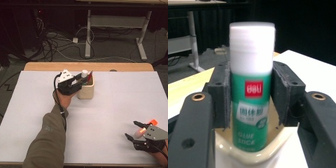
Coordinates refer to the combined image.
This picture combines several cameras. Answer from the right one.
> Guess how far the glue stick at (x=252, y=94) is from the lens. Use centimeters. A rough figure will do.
10 cm
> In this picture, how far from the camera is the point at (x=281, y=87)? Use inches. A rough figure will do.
3 in
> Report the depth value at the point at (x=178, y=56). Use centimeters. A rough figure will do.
197 cm
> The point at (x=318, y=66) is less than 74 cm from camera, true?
yes
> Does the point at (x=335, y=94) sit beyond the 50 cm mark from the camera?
no
